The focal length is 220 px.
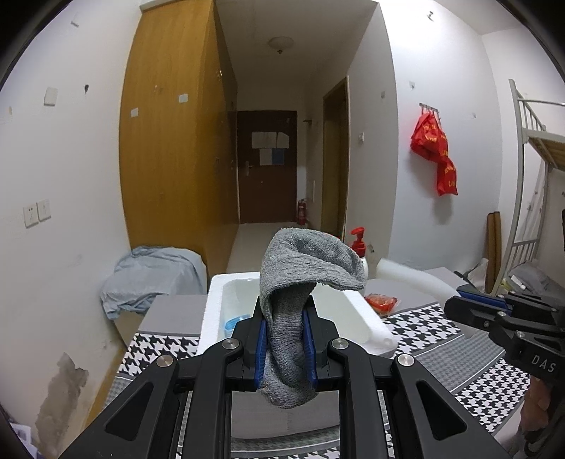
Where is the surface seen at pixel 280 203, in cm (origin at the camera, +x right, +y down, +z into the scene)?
(-6.7, -75.5, 389.6)

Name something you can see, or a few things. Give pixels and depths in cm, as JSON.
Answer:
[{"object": "white foam box", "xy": [357, 311], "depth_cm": 21.7}, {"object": "grey sock", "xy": [300, 275], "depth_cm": 10.8}, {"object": "strip", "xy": [413, 275], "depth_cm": 13.9}, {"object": "pale blue cloth", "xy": [152, 275], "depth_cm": 105.3}]

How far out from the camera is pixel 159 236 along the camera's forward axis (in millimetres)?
1315

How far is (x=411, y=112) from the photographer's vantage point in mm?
1092

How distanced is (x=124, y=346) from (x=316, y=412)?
143.5cm

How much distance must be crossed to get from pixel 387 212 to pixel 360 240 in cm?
122.3

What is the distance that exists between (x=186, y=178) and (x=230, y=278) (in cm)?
115.9

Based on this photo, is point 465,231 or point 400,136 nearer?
point 400,136

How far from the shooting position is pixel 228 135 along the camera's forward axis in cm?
250.5

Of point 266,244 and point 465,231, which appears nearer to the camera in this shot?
point 465,231

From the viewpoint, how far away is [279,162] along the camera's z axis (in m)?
3.640

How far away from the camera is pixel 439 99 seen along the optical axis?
1051 mm

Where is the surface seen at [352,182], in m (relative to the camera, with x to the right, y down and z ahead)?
(0.652, -0.610, 1.955)

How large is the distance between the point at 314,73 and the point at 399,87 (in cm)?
227.3

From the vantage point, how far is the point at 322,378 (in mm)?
66

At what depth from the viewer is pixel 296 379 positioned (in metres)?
0.094

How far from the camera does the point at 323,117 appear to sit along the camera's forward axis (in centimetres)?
250.6
